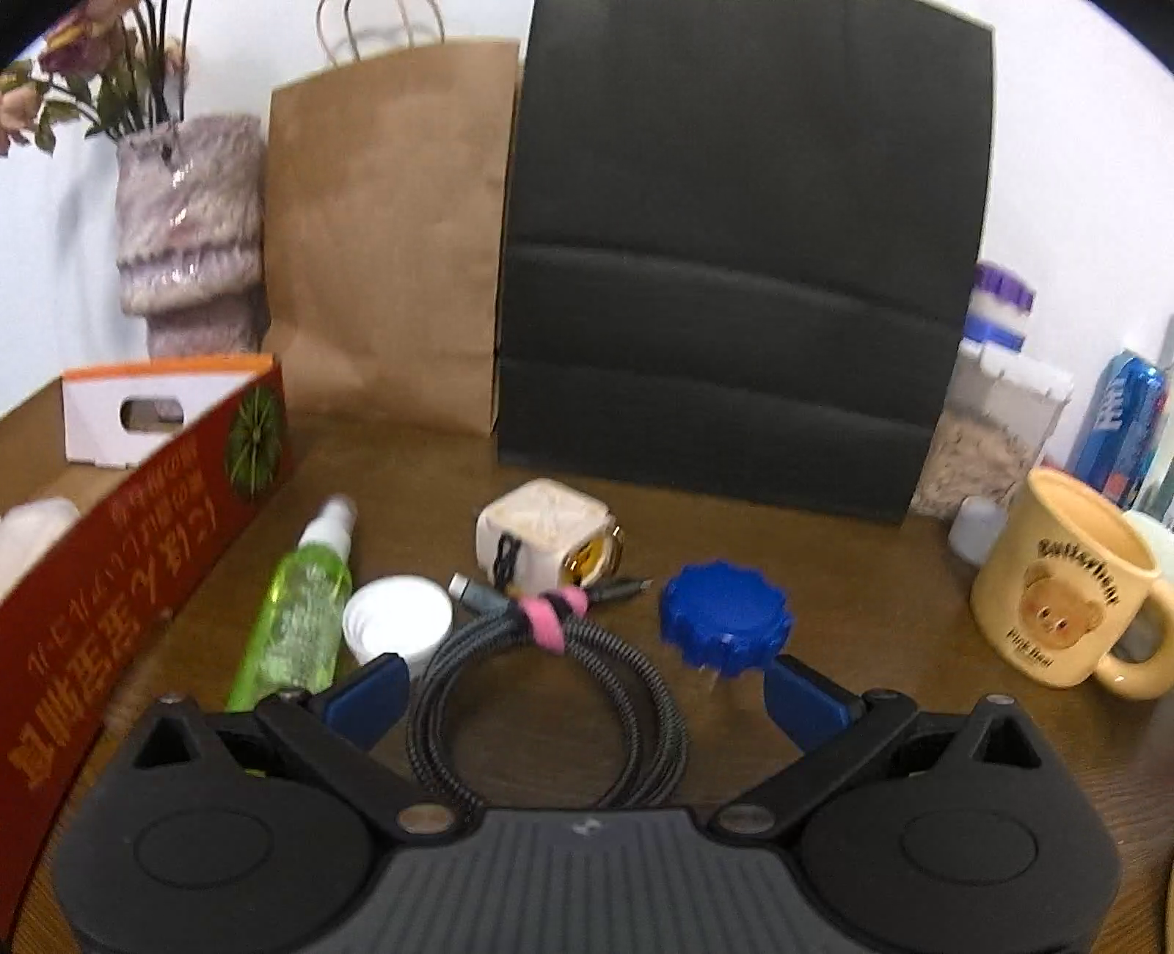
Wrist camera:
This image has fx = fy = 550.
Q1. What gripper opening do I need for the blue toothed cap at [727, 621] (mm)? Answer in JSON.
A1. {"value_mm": 53}

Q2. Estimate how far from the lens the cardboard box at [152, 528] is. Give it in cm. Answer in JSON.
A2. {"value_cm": 16.8}

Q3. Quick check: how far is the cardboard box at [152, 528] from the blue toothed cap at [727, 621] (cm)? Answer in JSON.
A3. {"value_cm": 23.3}

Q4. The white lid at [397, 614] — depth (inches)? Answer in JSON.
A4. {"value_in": 7.4}

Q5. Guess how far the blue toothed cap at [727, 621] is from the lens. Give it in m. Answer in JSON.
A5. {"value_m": 0.202}

